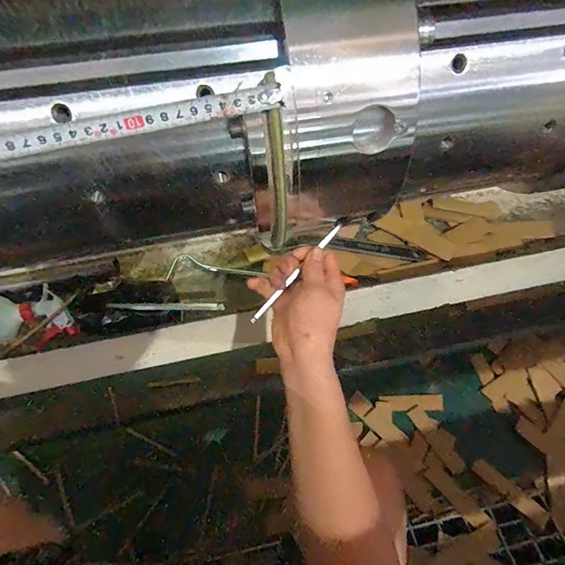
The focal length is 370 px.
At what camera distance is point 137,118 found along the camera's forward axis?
0.815 feet

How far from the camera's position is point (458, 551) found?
2.393 ft

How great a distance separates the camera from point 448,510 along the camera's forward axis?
2.503 ft

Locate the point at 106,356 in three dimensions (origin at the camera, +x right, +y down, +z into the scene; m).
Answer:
(-0.264, 0.111, 0.569)

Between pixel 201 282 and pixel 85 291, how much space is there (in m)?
0.178

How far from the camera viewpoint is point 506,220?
710mm

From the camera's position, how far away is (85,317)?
58.0 centimetres

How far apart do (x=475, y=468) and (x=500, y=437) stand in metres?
0.102

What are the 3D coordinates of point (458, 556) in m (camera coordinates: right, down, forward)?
(0.343, 0.534, 0.726)

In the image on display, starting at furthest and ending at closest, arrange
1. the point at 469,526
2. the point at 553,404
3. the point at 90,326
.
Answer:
the point at 553,404, the point at 469,526, the point at 90,326

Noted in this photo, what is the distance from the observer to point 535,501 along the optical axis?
2.511 ft

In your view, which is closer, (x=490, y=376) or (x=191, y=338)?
(x=191, y=338)

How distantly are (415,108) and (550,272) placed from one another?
19.62 inches

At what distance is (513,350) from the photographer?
0.917 m

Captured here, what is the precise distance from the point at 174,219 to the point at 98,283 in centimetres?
28.1

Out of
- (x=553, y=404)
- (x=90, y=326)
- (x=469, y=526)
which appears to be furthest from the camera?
(x=553, y=404)

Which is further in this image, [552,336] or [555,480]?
[552,336]

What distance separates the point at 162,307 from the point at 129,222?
0.702ft

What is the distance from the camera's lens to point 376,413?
88.1 centimetres

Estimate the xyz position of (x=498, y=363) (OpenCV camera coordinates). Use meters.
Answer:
(0.540, 0.202, 0.921)

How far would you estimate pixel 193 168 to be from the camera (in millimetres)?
360

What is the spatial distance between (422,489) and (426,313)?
408 millimetres

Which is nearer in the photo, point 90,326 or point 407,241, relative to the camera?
point 90,326
